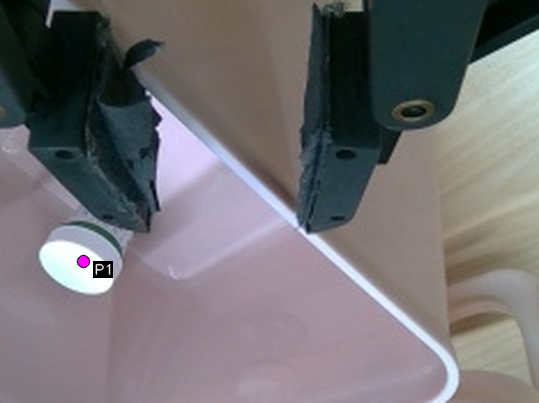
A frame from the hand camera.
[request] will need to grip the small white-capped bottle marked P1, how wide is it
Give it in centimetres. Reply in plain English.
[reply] The small white-capped bottle marked P1 has a width of 4.3 cm.
